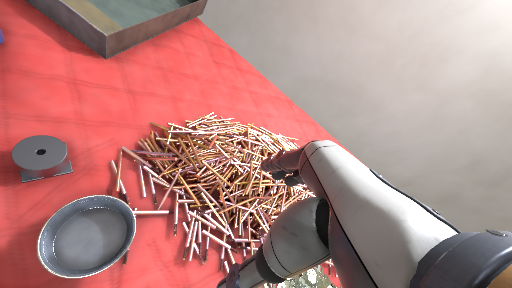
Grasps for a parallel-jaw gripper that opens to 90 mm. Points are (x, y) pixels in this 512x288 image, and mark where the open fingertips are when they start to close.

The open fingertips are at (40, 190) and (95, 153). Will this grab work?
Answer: No

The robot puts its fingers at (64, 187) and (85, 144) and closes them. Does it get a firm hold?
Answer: No

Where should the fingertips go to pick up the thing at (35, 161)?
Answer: [[6, 165], [77, 154]]

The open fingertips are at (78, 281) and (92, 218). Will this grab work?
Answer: Yes

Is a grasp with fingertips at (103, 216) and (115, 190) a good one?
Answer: Yes

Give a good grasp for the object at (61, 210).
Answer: [[66, 281], [100, 218]]

